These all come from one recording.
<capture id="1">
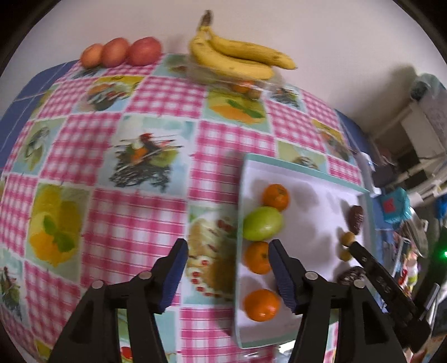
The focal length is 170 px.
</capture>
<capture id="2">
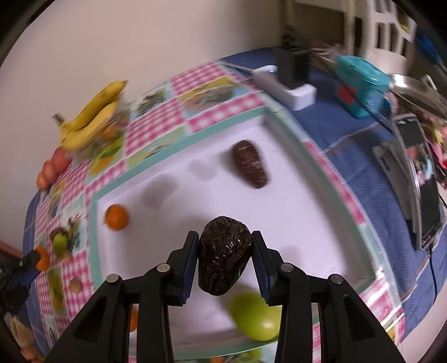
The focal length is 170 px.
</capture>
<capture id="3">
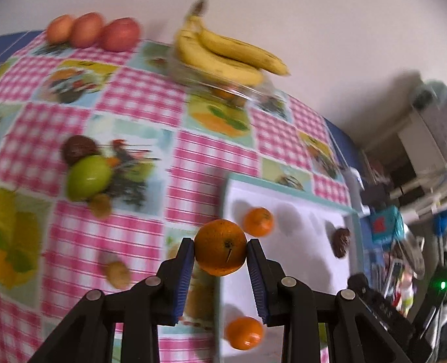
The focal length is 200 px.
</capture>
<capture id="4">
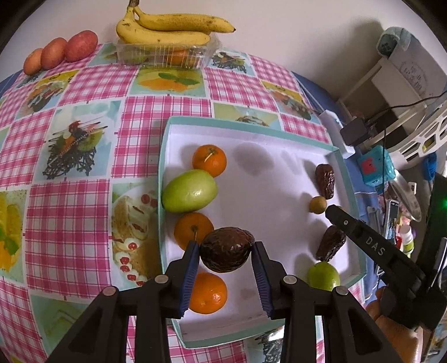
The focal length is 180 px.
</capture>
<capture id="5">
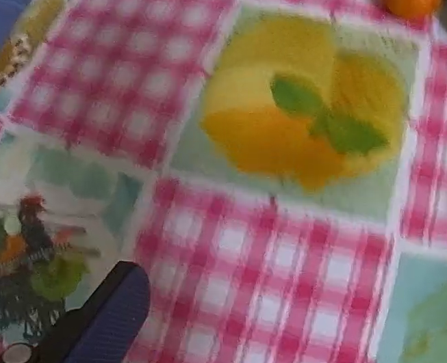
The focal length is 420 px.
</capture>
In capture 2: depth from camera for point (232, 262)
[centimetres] Looks like 9.8 cm.
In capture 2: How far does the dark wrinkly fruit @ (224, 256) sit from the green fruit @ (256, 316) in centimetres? Approximately 6.0 cm.
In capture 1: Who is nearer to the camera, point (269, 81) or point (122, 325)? Going with point (122, 325).
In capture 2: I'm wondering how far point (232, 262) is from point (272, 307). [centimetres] I'd say 5.6 cm.
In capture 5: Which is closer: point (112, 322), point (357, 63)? Going with point (112, 322).
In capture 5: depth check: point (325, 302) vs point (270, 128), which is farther Point (270, 128) is the more distant one.
